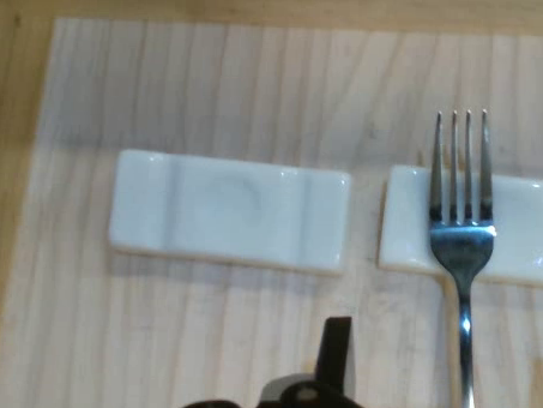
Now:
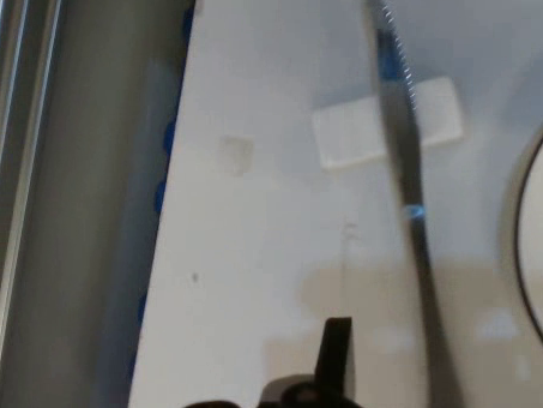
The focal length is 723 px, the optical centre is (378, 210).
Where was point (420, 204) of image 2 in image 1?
out of view
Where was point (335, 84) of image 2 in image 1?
out of view
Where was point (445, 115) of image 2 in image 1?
out of view
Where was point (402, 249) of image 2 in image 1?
out of view
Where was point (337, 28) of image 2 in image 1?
out of view
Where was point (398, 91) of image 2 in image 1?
out of view
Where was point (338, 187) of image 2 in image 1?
out of view
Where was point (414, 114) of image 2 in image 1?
out of view
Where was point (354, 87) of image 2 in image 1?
out of view
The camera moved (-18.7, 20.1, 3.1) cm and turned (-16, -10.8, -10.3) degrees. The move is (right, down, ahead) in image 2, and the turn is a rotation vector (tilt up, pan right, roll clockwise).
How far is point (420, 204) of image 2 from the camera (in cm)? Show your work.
Same point in image 1: out of view, so can't triangulate
Depth ≈ 36.0 cm
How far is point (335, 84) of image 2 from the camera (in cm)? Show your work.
Same point in image 1: out of view, so can't triangulate
Depth ≈ 37.6 cm
